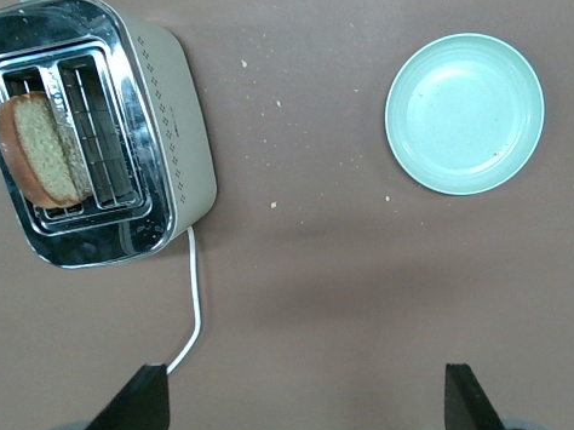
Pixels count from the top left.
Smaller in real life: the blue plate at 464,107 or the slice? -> The slice
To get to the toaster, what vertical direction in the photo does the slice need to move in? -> Up
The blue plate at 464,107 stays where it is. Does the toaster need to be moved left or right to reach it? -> Right
